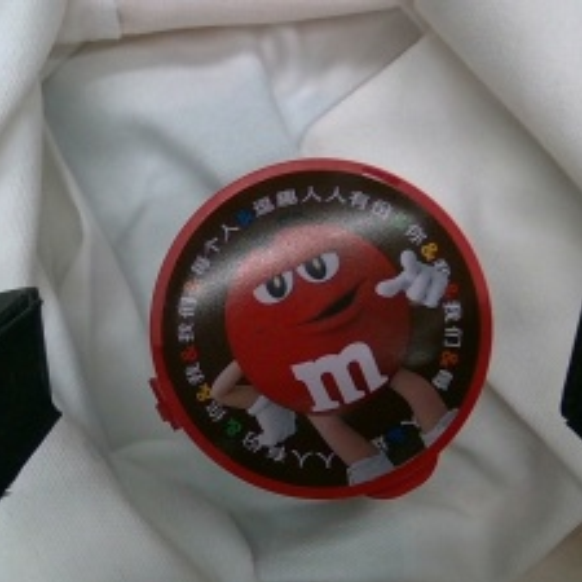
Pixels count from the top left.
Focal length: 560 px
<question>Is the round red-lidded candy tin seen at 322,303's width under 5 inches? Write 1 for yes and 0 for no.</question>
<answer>1</answer>
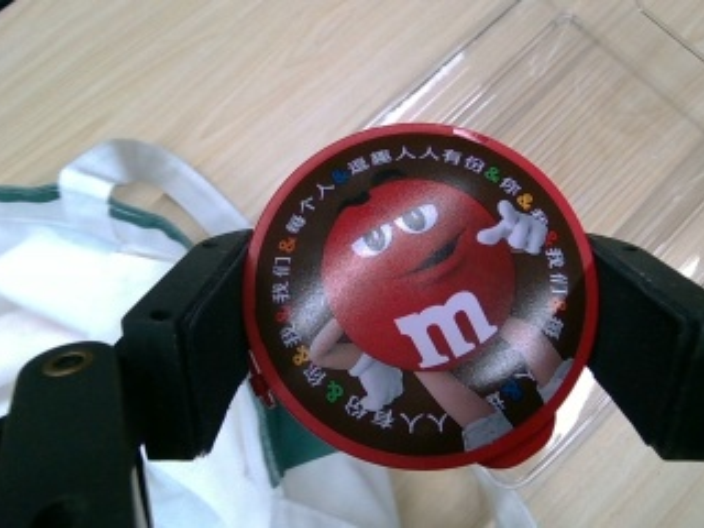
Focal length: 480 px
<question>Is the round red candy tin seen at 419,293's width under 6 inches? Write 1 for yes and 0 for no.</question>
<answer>1</answer>
